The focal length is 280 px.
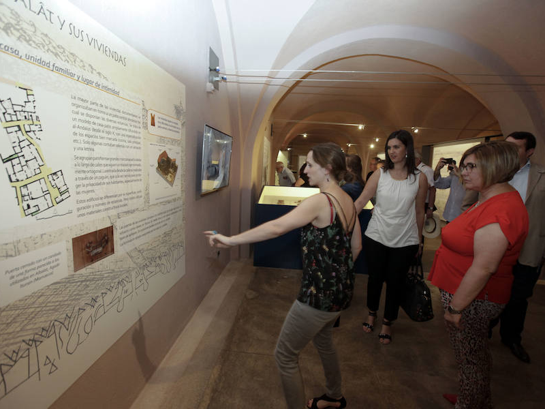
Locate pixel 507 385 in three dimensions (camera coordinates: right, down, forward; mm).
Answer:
(1894, 1462, 2279)

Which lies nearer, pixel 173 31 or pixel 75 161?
pixel 75 161

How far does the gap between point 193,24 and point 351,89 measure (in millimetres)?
7409

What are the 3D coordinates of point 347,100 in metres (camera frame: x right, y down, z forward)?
(2.75, -3.84, 10.29)

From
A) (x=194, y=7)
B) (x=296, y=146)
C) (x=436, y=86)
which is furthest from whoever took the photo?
(x=296, y=146)

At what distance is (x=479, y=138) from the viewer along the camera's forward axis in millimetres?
6209

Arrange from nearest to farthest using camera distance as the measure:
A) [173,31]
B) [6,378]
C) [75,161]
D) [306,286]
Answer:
1. [6,378]
2. [75,161]
3. [306,286]
4. [173,31]

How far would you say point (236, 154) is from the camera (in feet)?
15.8

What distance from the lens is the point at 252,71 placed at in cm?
407

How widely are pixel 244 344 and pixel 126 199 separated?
1807 millimetres

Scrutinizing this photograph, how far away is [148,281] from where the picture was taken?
6.33 ft

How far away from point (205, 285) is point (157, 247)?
147 centimetres

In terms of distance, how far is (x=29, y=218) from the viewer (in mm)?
1008

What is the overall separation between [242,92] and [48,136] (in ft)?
12.0

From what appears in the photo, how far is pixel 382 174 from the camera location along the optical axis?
8.46 ft

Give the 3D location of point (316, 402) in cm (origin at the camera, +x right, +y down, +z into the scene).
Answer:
(30, 136, 190)

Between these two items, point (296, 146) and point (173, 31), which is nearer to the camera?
point (173, 31)

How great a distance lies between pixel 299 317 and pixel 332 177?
30.3 inches

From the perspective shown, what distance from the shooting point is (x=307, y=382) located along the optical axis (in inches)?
86.9

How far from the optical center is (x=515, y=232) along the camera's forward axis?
4.31ft

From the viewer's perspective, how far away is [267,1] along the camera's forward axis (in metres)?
3.50

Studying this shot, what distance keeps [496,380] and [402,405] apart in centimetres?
95

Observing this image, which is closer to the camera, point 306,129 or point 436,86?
point 436,86
